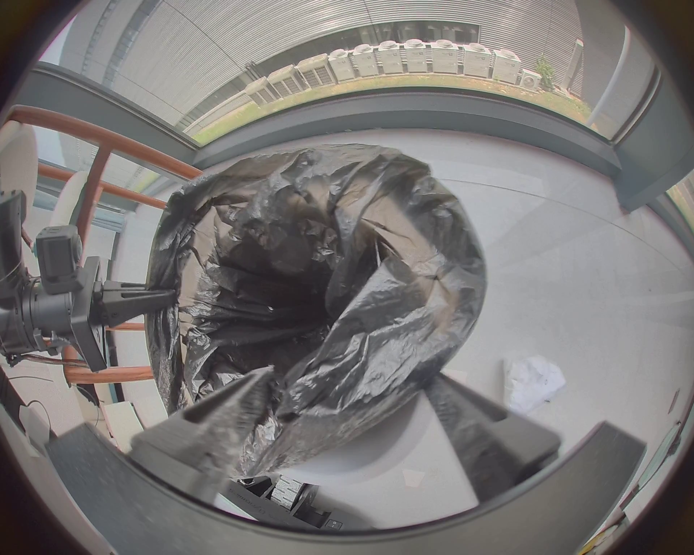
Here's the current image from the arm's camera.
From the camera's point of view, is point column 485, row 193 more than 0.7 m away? No.
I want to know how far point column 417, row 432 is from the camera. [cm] Approx. 28.6 cm.
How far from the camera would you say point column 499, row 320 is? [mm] Approx. 265 mm.
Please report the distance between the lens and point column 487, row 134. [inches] Approx. 11.2 in.
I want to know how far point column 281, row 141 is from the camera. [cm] Approx. 45.7 cm.
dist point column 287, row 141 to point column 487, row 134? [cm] Approx. 51.4 cm.
